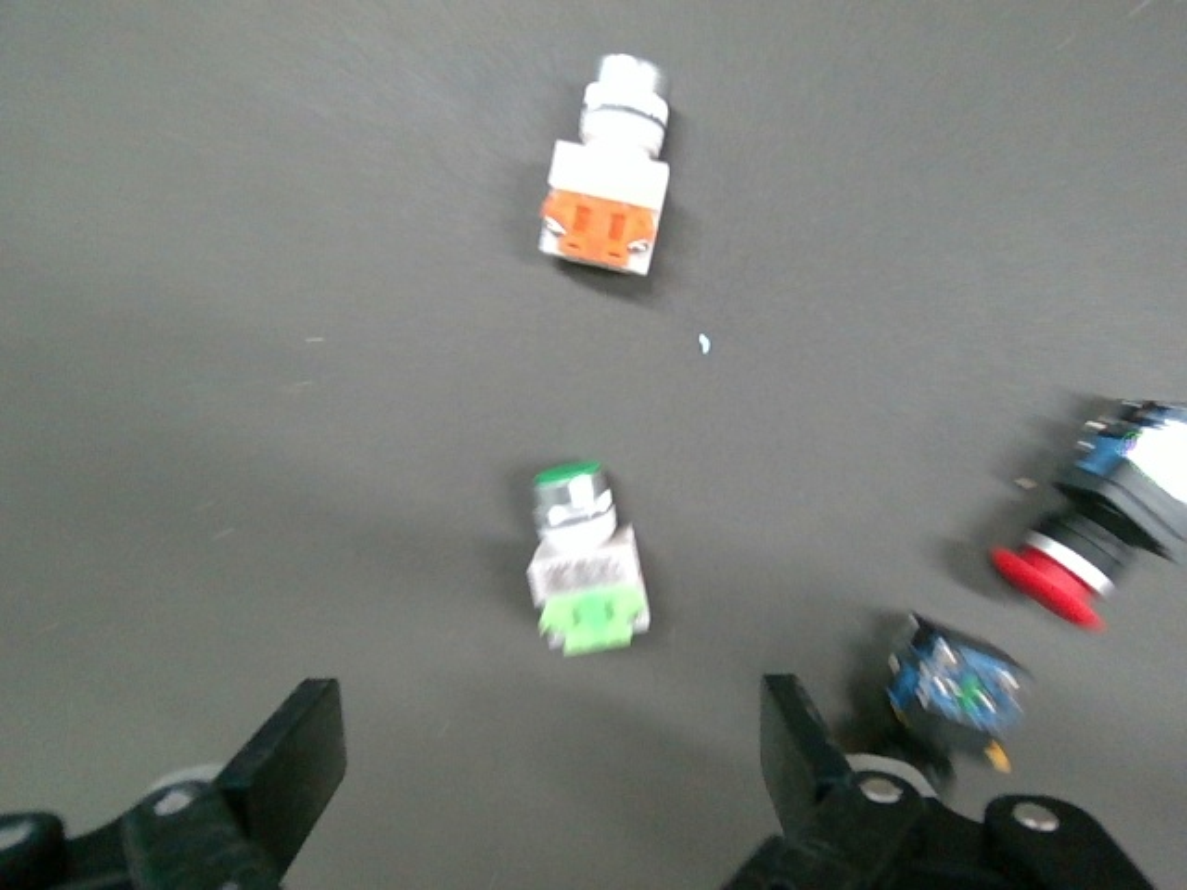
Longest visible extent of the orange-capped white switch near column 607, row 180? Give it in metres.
0.066 m.

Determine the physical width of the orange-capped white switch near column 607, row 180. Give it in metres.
0.037 m.

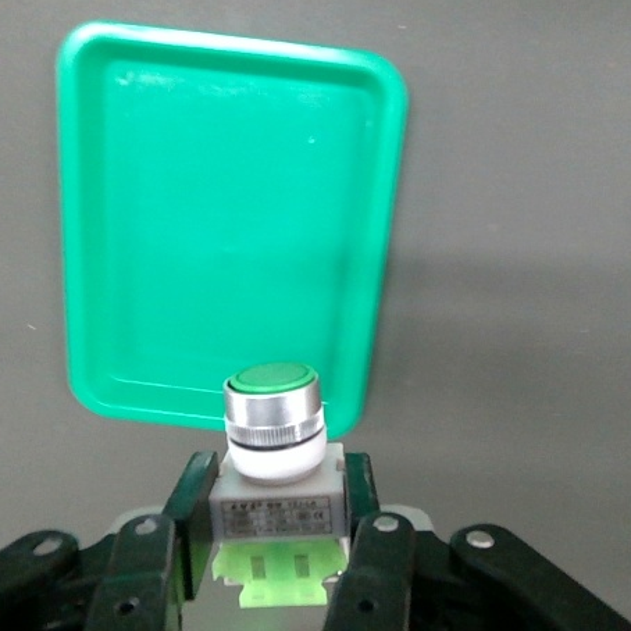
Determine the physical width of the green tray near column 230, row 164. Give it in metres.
0.266 m.

